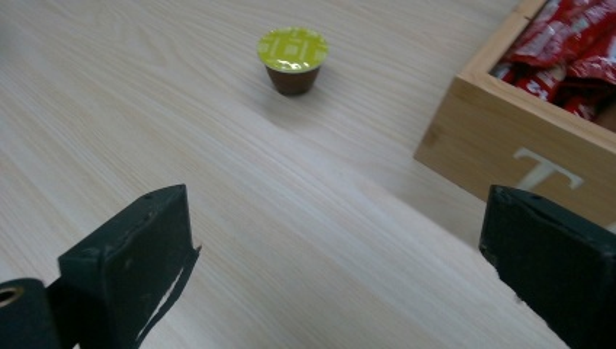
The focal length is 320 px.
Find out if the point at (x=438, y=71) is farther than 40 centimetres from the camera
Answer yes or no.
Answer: No
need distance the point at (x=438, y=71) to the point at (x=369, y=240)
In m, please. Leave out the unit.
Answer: 0.174
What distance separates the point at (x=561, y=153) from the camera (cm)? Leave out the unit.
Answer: 15.4
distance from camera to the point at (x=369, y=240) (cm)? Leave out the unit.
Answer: 19.1
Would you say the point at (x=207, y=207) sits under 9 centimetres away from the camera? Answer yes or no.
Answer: No
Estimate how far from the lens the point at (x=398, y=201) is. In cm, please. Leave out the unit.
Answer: 20.6
